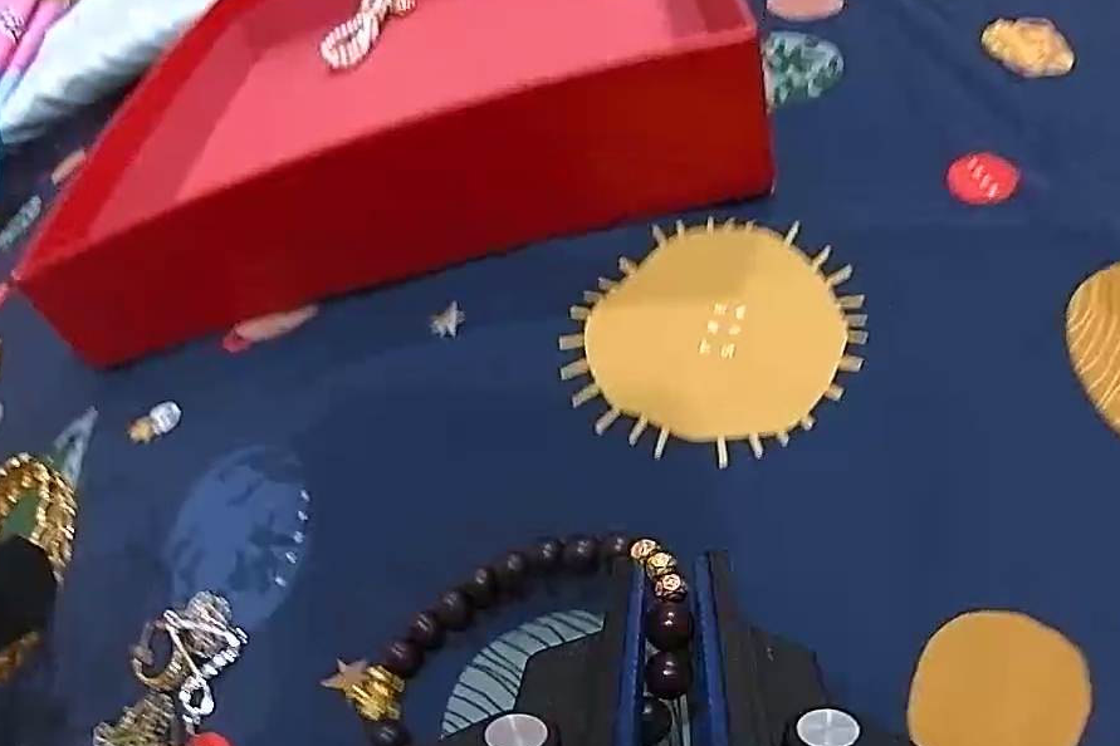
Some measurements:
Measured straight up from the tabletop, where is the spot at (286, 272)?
0.7 inches.
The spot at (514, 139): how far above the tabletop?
1.5 inches.
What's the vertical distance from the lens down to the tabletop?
5.5 inches.
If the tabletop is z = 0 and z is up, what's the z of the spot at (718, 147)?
0.8 inches.
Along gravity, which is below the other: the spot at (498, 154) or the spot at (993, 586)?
The spot at (993, 586).
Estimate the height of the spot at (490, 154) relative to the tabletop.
1.4 inches.
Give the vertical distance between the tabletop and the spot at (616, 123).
1.4 inches.
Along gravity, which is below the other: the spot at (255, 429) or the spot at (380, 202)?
The spot at (255, 429).
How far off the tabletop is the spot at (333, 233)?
1.0 inches.
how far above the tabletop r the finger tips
0.6 inches.
